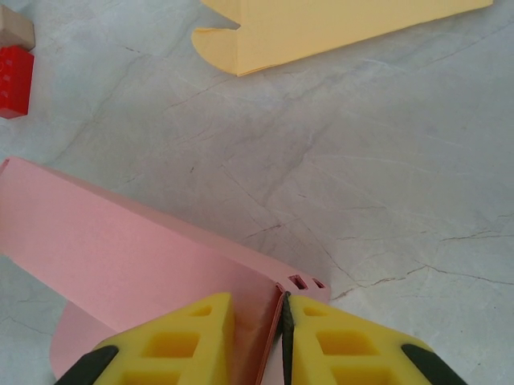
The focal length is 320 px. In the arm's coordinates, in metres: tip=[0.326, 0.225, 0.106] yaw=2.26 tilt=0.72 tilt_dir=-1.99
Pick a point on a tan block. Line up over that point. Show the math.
Tan block: at (17, 28)
Where the gripper would land: (258, 312)
Offset right in the image: about -0.279 m
Offset up in the image: about 0.234 m
Image right, in the arm's axes = (cos(yaw), sin(yaw)) = (cos(2.26), sin(2.26)) = (-0.636, 0.772)
Image up, in the arm's axes = (-sin(yaw), cos(yaw)) = (-0.772, -0.636)
Move = offset right * image right + offset up * image up = -0.279 * (-0.636, 0.772) + 0.234 * (-0.772, -0.636) = (-0.003, -0.364) m
Target = tip + move = (0.326, 0.225) + (-0.003, -0.364) = (0.323, -0.139) m
Length of the move = sqrt((-0.003)^2 + (-0.364)^2) = 0.364 m
Lined up before moving (within 0.02 m)? 0.364 >= 0.02, so no
